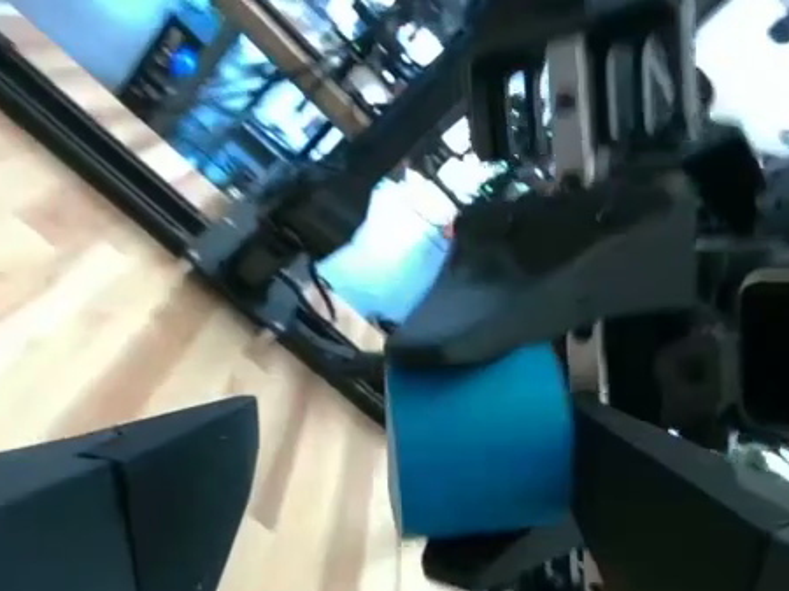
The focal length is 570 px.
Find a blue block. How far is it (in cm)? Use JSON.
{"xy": [479, 420], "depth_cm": 10.0}
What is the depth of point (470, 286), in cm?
12.7
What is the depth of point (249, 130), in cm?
284.5
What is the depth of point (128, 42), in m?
2.53
